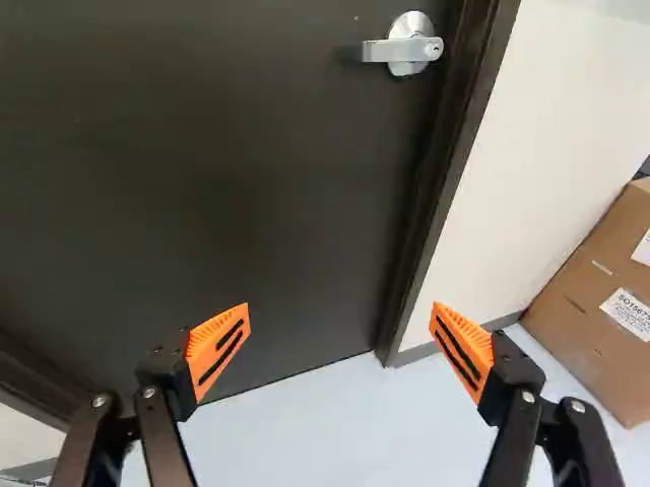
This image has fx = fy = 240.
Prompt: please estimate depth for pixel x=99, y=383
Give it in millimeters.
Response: Around 631 millimeters.

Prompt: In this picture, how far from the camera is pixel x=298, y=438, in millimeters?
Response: Estimated at 775 millimeters.

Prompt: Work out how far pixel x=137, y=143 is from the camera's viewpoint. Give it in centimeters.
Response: 35.0 centimeters from the camera.

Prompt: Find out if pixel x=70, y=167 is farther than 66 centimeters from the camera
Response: No.

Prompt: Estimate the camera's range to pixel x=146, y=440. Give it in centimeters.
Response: It's about 8.5 centimeters away.

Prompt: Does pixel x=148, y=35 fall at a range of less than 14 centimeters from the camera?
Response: No.

